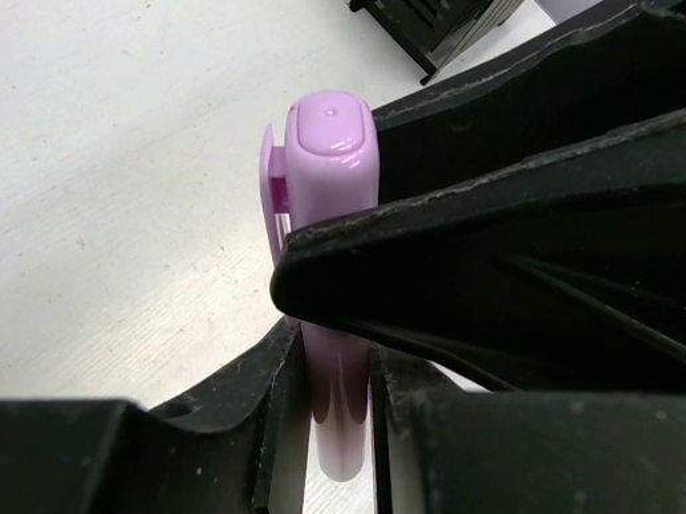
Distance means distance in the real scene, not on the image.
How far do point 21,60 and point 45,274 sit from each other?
0.516 feet

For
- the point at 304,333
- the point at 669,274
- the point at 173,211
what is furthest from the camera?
the point at 173,211

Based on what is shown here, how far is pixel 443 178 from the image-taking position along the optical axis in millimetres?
108

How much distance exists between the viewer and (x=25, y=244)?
1.058 ft

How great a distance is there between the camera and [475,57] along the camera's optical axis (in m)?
0.563

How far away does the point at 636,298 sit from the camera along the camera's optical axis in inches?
3.27

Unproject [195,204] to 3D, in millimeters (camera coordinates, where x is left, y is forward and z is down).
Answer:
(105, 376, -37)

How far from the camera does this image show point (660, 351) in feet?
0.283

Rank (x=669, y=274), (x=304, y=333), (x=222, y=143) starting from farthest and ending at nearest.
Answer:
1. (x=222, y=143)
2. (x=304, y=333)
3. (x=669, y=274)

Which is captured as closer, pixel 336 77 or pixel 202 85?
pixel 202 85

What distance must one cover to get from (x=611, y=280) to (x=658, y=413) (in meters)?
0.053

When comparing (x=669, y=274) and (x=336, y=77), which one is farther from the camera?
(x=336, y=77)

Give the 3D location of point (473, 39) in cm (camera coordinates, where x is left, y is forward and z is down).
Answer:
(-13.0, 51.3, -21.7)

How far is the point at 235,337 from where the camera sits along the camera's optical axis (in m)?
0.353

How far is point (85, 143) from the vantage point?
0.360 metres

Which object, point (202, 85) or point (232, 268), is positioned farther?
point (202, 85)

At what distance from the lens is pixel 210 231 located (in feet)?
1.223

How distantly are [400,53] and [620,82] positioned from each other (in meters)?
0.458

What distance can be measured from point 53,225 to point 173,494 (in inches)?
13.48

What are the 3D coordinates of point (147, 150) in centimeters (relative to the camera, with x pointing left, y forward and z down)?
(13.9, 37.6, -7.6)

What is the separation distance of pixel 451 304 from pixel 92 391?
0.283 metres

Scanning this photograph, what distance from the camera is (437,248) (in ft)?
0.265

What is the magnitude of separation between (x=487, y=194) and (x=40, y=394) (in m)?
0.306
